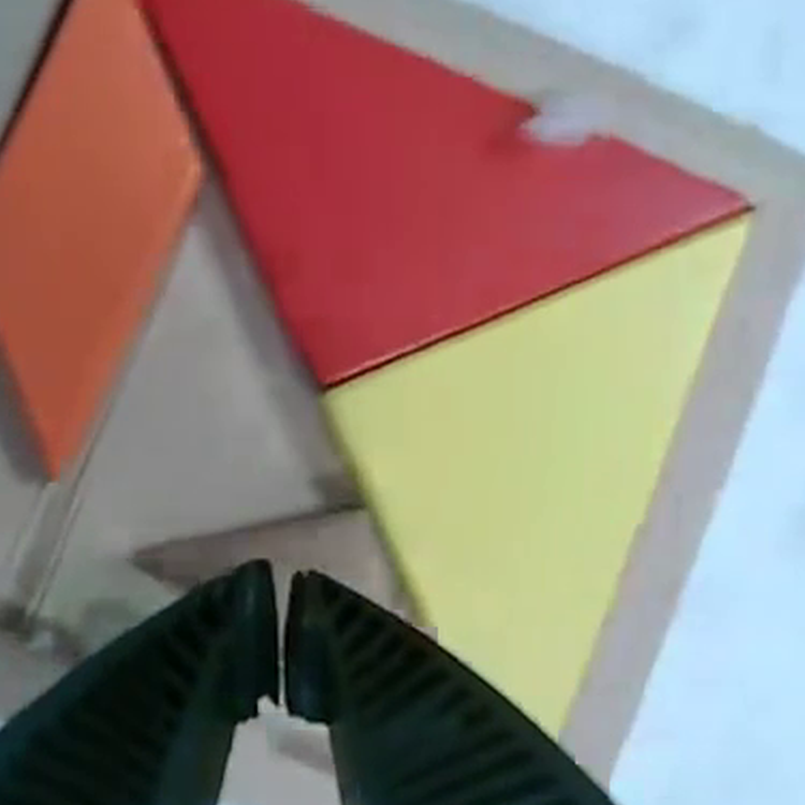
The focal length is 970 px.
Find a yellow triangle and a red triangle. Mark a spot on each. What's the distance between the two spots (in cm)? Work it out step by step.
Yellow triangle: at (507, 445), depth ~ 13.4 cm
Red triangle: at (398, 209), depth ~ 13.1 cm
Gap in the image plane ~ 3.6 cm
Depth gap = 13.4 - 13.1 = 0.3 cm
Distance = sqrt(gap in the image plane**2 + depth gap**2) = sqrt(3.6**2 + 0.3**2) = 3.6 cm
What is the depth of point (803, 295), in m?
0.145
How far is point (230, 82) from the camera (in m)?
0.128
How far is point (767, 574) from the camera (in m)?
0.147
